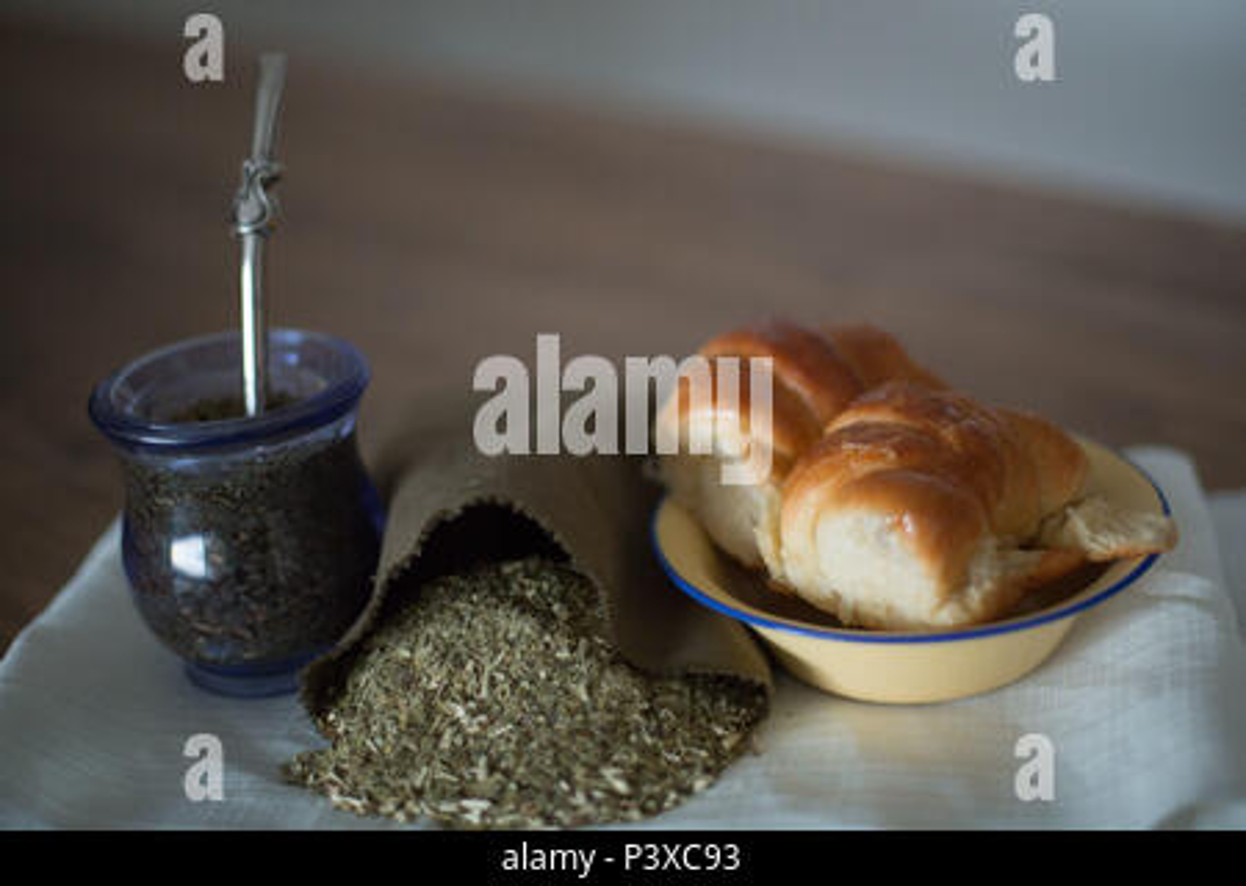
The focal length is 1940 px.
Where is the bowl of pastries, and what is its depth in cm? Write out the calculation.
Location: (892, 516)
Endpoints: (660, 455), (1131, 582)
Apparent size = sqrt((1131 - 660)^2 + (582 - 455)^2) = 488 px
True size ≈ 14.9 cm
Distance from the camera = focal length * true size / apparent size = 1940 * 14.9 / 488 = 59.2 cm
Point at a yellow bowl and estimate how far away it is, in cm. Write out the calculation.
Location: (904, 652)
Endpoints: (693, 596), (1153, 563)
Apparent size = sqrt((1153 - 693)^2 + (596 - 563)^2) = 461 px
True size ≈ 13.9 cm
Distance from the camera = focal length * true size / apparent size = 1940 * 13.9 / 461 = 58.5 cm
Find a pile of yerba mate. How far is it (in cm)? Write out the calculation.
Location: (519, 712)
Endpoints: (325, 712), (757, 718)
Apparent size = sqrt((757 - 325)^2 + (718 - 712)^2) = 432 px
True size ≈ 13.0 cm
Distance from the camera = focal length * true size / apparent size = 1940 * 13.0 / 432 = 58.4 cm
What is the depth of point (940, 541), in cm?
55.6
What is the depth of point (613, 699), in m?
0.583
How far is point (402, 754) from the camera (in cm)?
57.8
